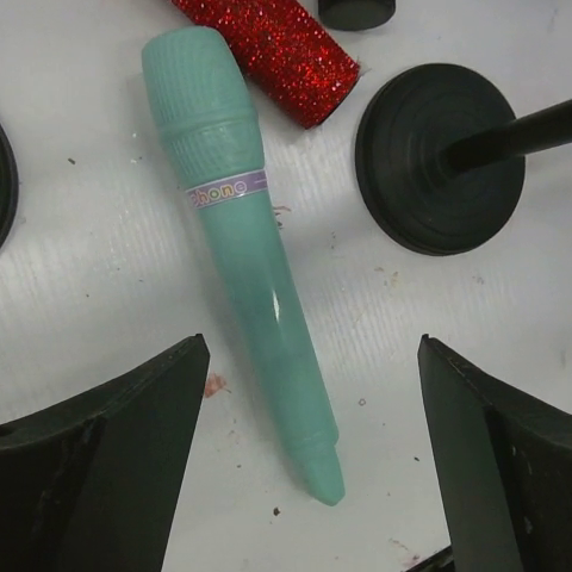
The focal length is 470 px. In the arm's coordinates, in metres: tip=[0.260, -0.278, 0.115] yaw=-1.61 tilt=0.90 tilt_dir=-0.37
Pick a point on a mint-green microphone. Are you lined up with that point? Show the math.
Mint-green microphone: pixel (205, 116)
Spot straight below the gripper: (260, 326)
Gap right in the image ≈ -0.026 m
Gap up in the image ≈ 0.089 m
Image right, in the arm's axes = (cos(yaw), sin(yaw)) = (cos(-1.61), sin(-1.61)) = (-0.039, -0.999)
Image up, in the arm's axes = (-sin(yaw), cos(yaw)) = (0.999, -0.039)
Move = gap right · image right + gap up · image up = -0.026 · (-0.039, -0.999) + 0.089 · (0.999, -0.039) = (0.090, 0.023) m
New position = tip + move = (0.260, -0.278) + (0.090, 0.023) = (0.350, -0.255) m
Length of the move = √(0.090² + 0.023²) = 0.093 m
Lined up (within 0.02 m)? 0.093 ≥ 0.02, so no
